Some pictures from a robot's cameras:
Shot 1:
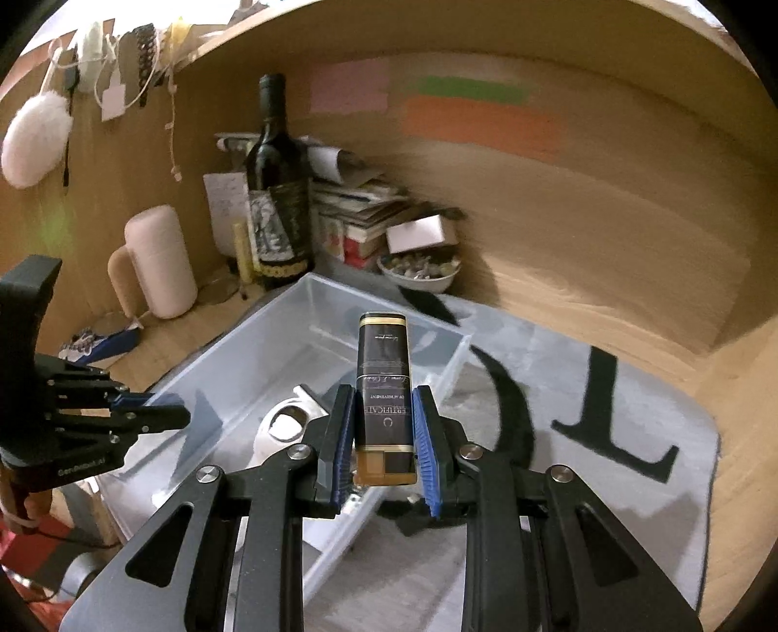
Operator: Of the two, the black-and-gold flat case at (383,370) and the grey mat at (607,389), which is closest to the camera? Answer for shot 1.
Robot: The black-and-gold flat case.
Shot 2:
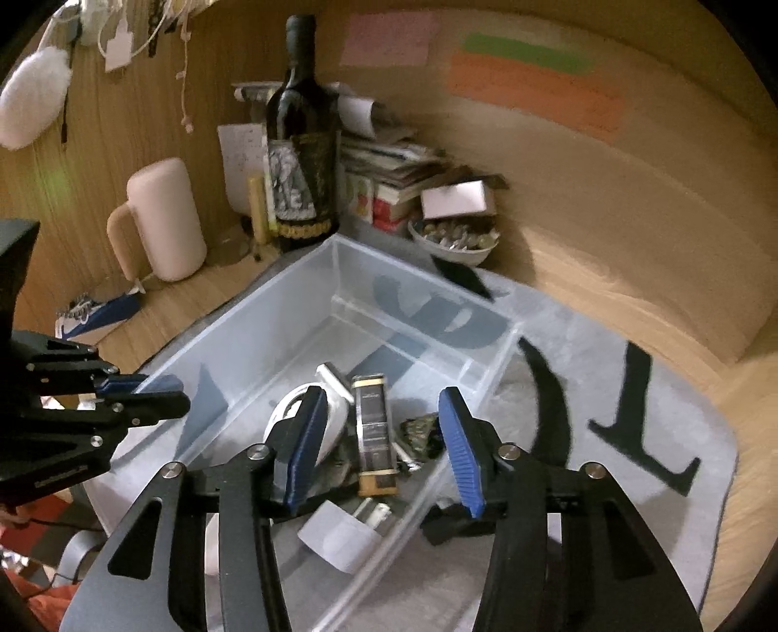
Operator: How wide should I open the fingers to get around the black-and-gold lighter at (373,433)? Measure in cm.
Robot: 2.1 centimetres.
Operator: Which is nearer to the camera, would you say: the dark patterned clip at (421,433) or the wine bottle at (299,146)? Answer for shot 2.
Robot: The dark patterned clip.
